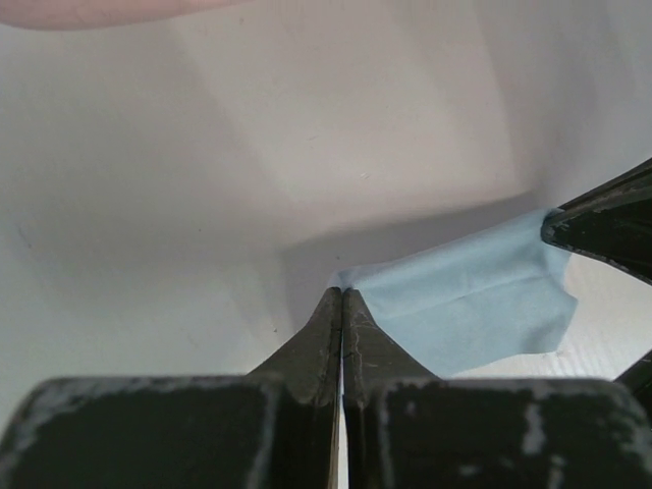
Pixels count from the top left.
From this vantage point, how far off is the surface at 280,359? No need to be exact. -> The depth is 9cm.
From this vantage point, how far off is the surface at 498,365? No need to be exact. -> The depth is 20cm.
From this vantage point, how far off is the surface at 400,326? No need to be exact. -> The depth is 19cm.
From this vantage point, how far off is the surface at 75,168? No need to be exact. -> The depth is 15cm.
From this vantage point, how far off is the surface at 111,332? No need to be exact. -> The depth is 15cm.
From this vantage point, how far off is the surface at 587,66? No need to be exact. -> The depth is 21cm.
